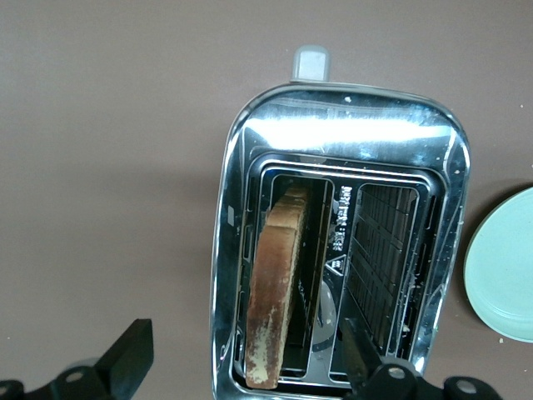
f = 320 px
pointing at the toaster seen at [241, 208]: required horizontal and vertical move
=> Needs 6 mm to the left and 56 mm up to point at the toaster seen at [241, 208].
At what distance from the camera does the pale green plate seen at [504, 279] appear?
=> 391 mm from the camera.
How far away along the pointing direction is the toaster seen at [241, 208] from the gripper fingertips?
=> 35 mm in the pointing direction.
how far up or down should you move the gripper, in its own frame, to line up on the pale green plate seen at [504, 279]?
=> In the gripper frame, the vertical correction needed to align with the pale green plate seen at [504, 279] is 51 mm down.
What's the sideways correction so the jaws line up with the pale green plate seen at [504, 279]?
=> Around 297 mm to the right.
